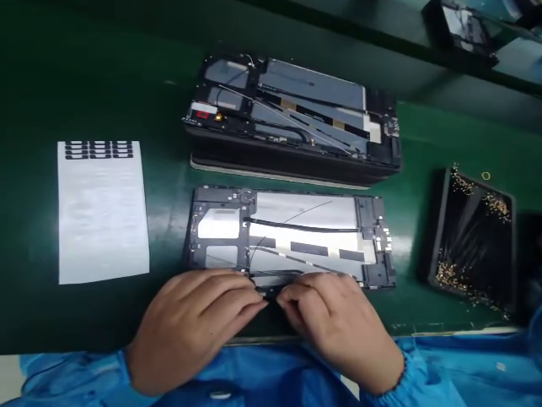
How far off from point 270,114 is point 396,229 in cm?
29.6

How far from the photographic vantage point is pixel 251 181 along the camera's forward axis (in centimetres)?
34.0

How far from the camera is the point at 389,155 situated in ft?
0.98

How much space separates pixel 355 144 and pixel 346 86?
0.358 feet

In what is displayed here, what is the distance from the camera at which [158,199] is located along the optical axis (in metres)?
0.30

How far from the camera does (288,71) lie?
0.30 meters

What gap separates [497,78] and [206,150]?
838 millimetres

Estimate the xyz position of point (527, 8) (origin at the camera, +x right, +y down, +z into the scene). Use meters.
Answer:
(0.810, -0.819, 0.757)

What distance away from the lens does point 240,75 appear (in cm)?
27.1

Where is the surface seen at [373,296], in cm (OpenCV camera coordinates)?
(13.2, 15.7, 35.0)

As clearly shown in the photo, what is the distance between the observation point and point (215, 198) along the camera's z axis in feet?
0.95

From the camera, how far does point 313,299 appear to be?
0.24m

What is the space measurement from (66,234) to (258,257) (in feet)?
0.62

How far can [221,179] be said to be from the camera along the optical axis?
32.6cm

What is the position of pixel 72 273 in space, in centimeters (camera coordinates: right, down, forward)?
(-18.4, 8.5, 25.8)

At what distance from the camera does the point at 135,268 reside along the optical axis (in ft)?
0.90

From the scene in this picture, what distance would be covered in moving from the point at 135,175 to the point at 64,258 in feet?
0.40

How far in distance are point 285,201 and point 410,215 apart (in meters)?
0.23
